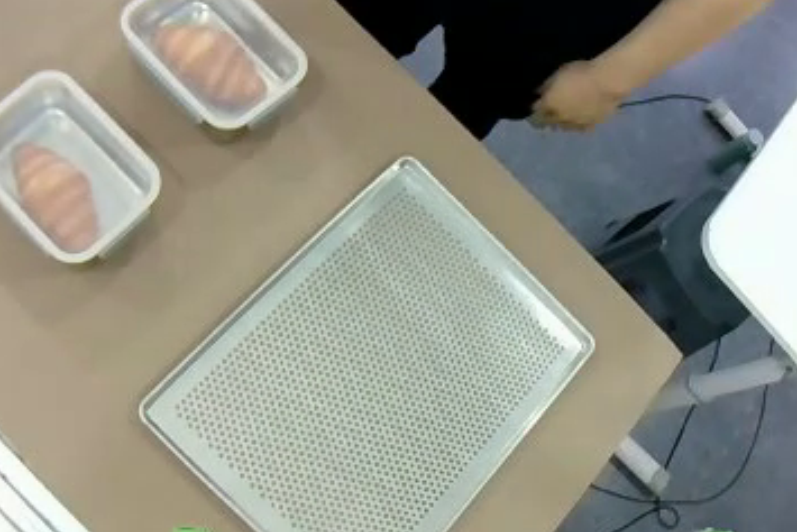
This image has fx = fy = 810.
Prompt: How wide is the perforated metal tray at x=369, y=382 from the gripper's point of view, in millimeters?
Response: 405 mm

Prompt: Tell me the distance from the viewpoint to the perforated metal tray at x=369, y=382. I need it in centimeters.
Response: 82.7 cm

